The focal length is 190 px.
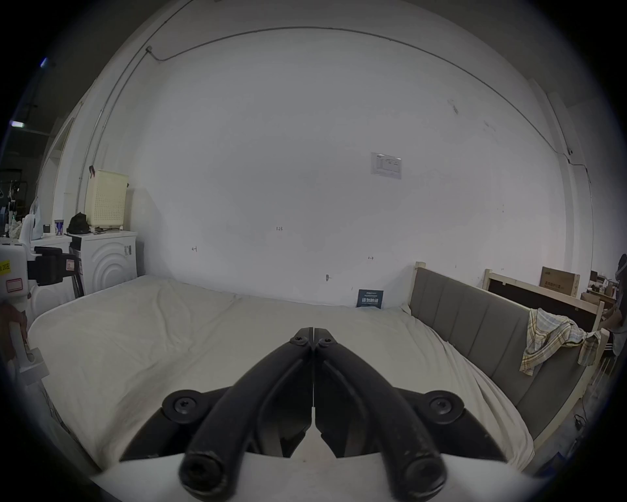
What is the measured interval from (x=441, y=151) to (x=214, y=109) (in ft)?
6.07

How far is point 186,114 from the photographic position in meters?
1.08

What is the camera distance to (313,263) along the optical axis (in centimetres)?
119.2

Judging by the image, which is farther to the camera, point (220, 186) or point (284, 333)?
point (220, 186)

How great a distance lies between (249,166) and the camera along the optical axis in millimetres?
1135

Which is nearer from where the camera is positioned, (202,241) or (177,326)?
(177,326)

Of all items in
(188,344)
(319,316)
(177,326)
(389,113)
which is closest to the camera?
(188,344)

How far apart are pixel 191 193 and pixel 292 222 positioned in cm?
81.8

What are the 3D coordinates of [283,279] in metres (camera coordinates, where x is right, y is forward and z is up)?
(-0.196, 1.203, -0.184)

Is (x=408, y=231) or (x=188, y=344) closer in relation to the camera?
(x=188, y=344)

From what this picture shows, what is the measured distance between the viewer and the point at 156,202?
116.7cm

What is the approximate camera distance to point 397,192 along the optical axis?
1.14 m

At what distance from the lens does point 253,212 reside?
1166mm

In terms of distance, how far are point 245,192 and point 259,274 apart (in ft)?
1.84

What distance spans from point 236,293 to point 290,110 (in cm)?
137.0

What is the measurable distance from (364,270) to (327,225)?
0.39m

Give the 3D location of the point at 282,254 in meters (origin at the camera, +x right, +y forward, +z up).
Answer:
(-0.199, 1.189, -0.022)

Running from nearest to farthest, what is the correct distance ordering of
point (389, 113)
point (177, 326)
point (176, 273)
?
point (177, 326) → point (389, 113) → point (176, 273)

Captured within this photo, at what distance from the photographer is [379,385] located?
0.06 m

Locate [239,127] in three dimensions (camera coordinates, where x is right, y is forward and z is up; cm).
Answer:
(-54.6, 110.1, 90.7)

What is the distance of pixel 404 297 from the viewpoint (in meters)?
1.21

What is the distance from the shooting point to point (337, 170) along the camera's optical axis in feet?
3.71

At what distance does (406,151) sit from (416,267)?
2.718ft
